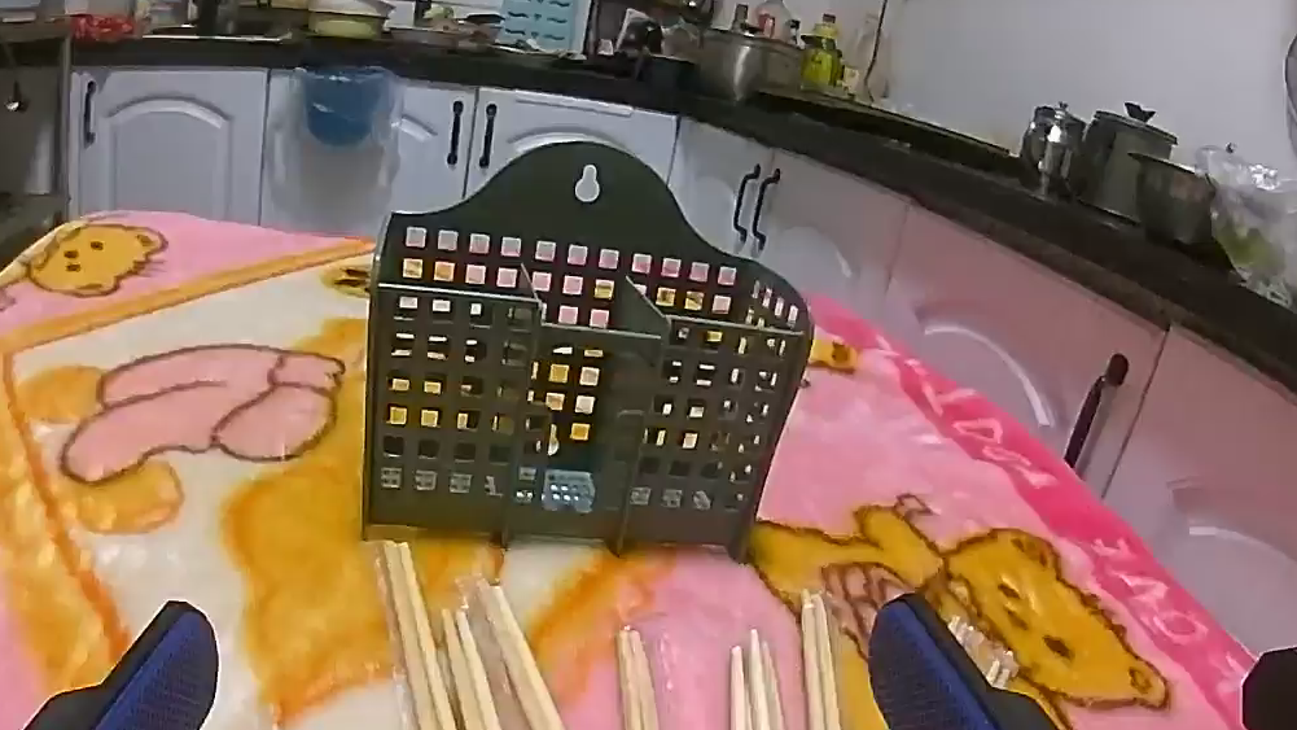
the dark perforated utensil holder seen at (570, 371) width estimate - 18 centimeters
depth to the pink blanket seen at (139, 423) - 38 centimeters
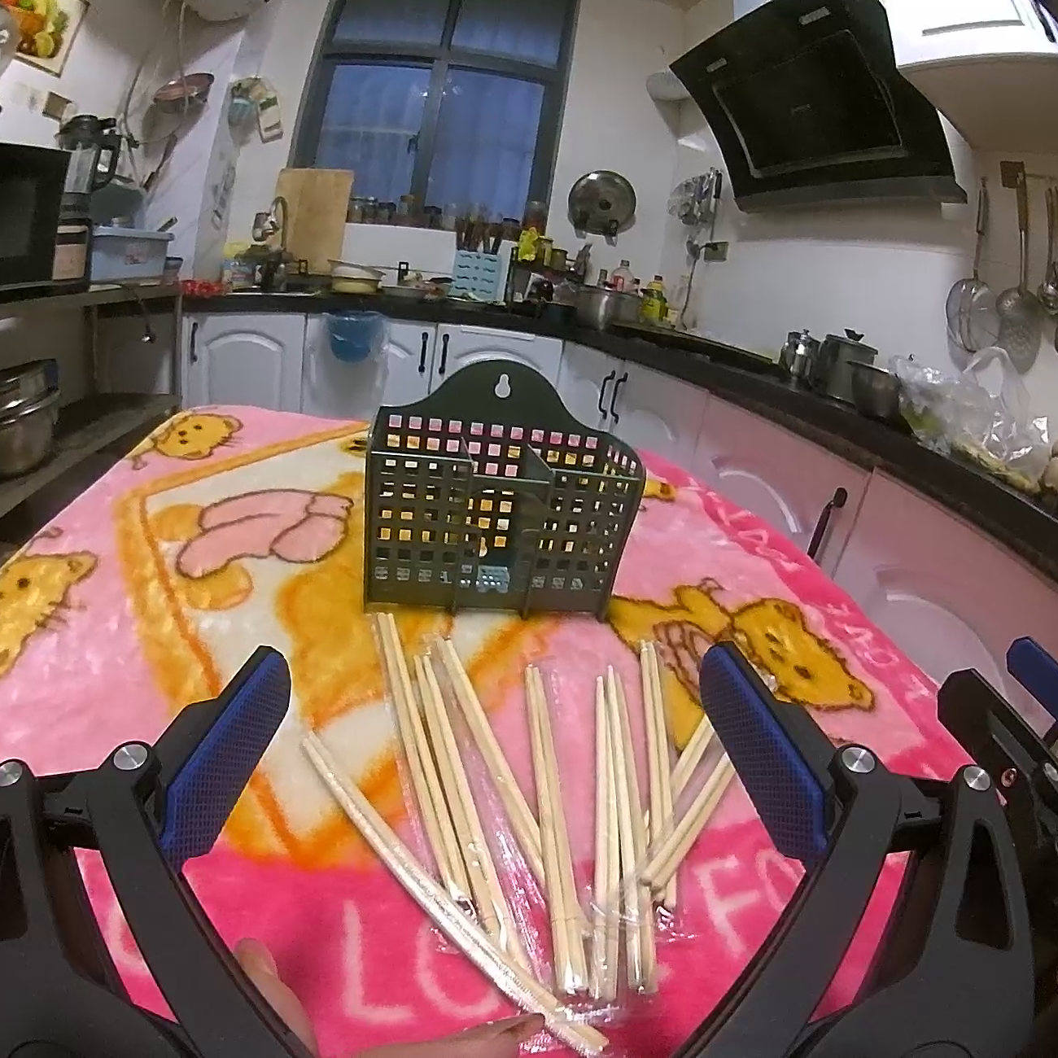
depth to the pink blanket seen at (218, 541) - 37 centimeters
